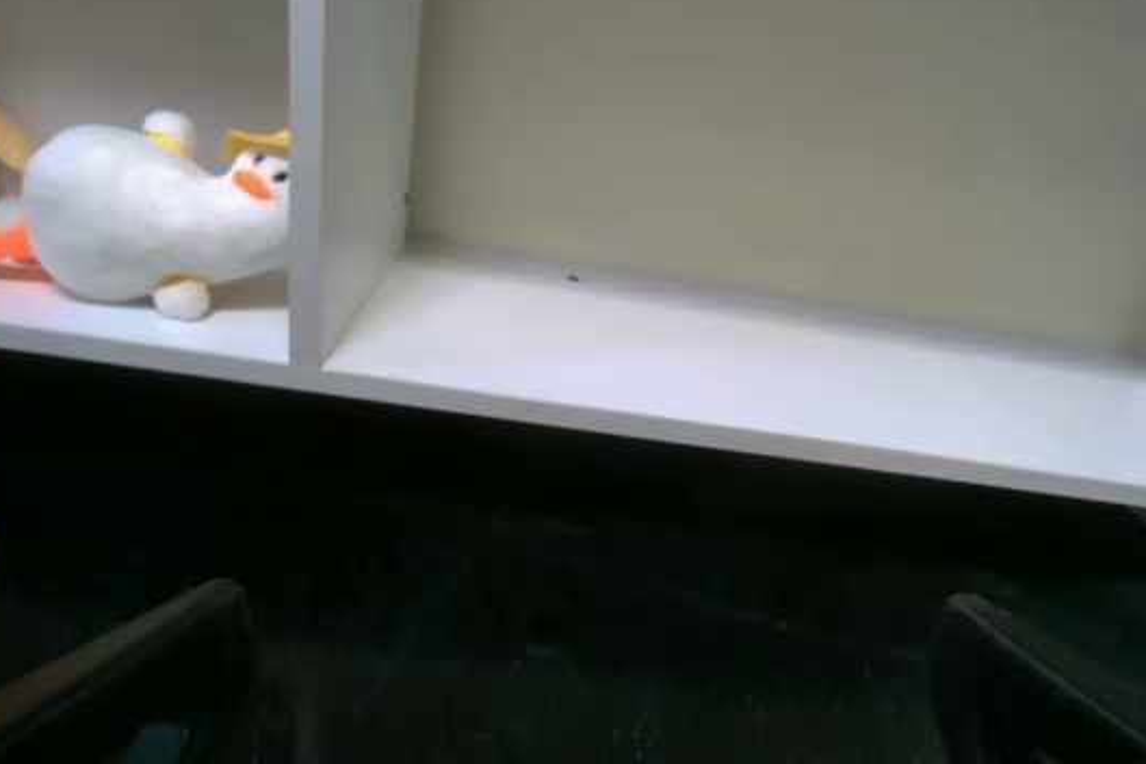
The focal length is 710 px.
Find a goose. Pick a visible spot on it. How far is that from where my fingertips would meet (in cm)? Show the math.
Where the fingertips would meet: at (594, 599), depth: about 9.9 cm
Goose: at (144, 202), depth: about 30.3 cm
Ahead = object depth - fingertip depth = 30.3 - 9.9 = 20.4 cm
Right of the fingertips: about -19.3 cm
Down from the fingertips: about -10.8 cm
Total distance = sqrt(ahead^2 + right^2 + down^2) = sqrt(20.4^2 + (-19.3)^2 + (-10.8)^2) = 30.1 cm
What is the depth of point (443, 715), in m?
0.27
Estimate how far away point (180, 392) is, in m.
0.42
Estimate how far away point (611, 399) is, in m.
0.33
